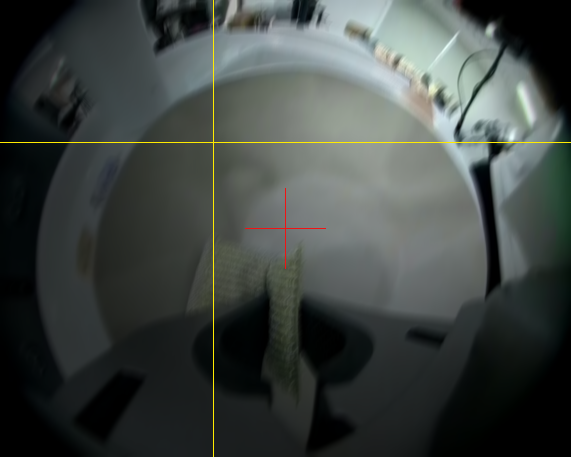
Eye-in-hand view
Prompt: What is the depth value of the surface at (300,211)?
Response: The surface at (300,211) has a depth from the camera of 0.133 m.

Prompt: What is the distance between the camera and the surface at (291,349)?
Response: Relative to the camera, the surface at (291,349) sits at a depth of 0.083 m.

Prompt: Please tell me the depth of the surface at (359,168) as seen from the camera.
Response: The surface at (359,168) appears at a camera distance of 0.127 m.

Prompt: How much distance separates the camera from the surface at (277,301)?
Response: The camera sees the surface at (277,301) at a depth of 0.094 m.

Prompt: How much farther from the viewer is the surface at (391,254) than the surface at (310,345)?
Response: Behind the surface at (310,345), at a greater camera distance, sits the surface at (391,254), by 0.044 m.

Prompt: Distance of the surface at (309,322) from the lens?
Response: The scene depth at the surface at (309,322) is 0.081 m.

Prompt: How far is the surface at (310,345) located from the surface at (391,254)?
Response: From the surface at (310,345) to the surface at (391,254) it is 0.121 m.

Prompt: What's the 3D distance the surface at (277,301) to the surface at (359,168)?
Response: Measured point to point, the surface at (277,301) and the surface at (359,168) are 0.153 m apart.

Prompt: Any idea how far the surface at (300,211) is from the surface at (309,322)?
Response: The straight-line distance between the surface at (300,211) and the surface at (309,322) is 0.097 m.

